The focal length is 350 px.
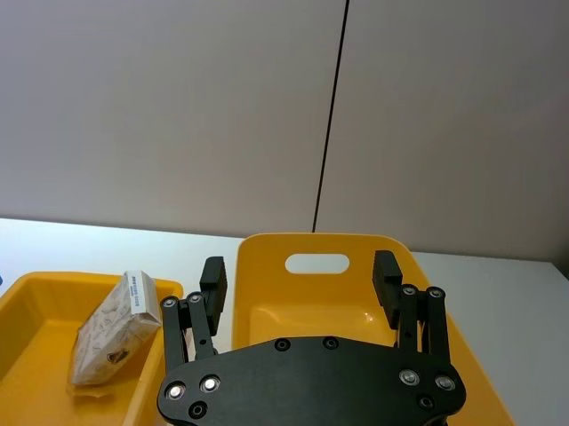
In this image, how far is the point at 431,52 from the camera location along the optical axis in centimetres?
43.2

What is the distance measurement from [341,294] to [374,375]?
0.37 metres

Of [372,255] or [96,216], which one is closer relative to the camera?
[372,255]

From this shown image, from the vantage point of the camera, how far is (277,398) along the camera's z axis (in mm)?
100

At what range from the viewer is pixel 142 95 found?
0.47 metres

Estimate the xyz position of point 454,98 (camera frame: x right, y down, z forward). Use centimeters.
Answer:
(22.5, -15.3, 46.2)

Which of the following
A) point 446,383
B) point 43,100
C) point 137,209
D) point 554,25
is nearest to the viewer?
point 446,383

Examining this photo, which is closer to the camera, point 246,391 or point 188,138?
point 246,391

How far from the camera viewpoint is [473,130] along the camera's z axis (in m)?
0.49

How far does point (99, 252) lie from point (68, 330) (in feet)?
0.48

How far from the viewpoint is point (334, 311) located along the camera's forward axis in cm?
47.2

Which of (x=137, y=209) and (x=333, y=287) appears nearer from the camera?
(x=333, y=287)

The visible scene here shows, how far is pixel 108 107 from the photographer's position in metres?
0.48

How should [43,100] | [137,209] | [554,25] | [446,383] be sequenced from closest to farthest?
1. [446,383]
2. [554,25]
3. [43,100]
4. [137,209]

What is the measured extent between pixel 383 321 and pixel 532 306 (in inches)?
10.21

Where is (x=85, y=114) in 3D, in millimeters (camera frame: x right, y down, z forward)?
(-281, -138, 486)

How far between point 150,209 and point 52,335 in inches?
9.27

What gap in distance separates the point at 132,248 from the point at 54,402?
9.44 inches

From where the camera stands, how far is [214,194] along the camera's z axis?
55.9 centimetres

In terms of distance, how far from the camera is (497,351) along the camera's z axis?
454mm

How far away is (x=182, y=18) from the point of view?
0.42 meters

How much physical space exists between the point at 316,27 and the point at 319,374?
0.42 m

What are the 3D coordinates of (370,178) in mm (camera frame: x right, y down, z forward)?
(130, -52, 539)
